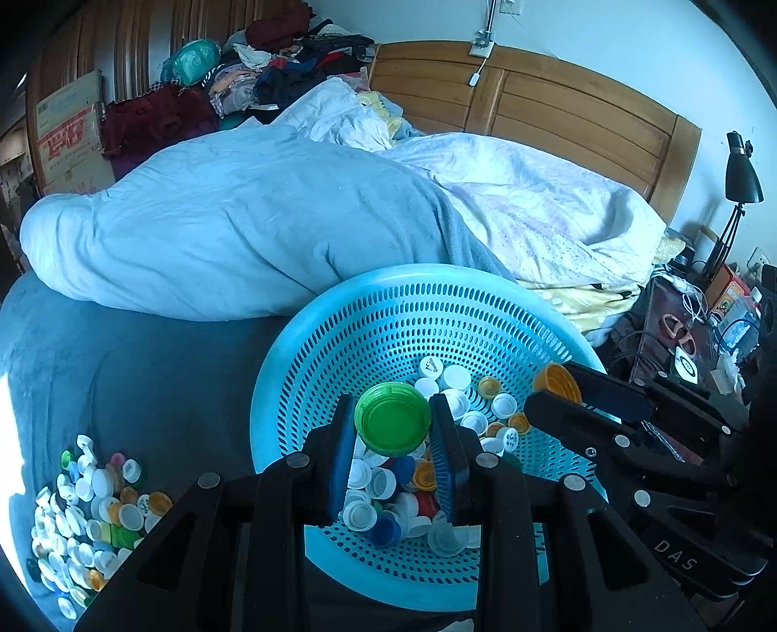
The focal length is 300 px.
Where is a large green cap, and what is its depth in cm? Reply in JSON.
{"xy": [392, 419], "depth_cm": 11.6}
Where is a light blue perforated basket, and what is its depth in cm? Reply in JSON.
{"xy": [389, 302], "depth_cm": 35.7}
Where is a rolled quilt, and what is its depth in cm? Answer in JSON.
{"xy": [233, 234], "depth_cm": 47.2}
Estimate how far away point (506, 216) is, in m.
0.468
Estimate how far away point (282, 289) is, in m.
0.422
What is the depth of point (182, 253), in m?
0.455
